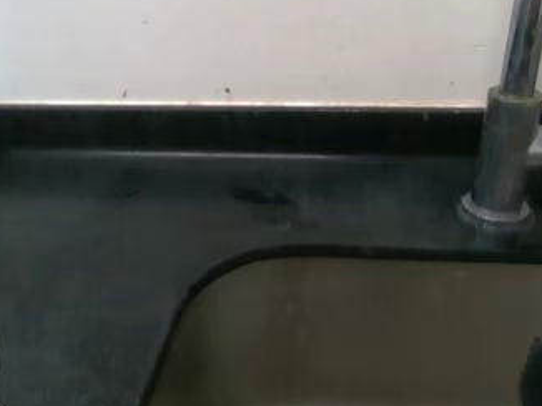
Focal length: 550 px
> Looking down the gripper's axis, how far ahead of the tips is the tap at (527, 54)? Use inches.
12.3 in
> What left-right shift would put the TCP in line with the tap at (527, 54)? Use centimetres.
Right 17.2 cm
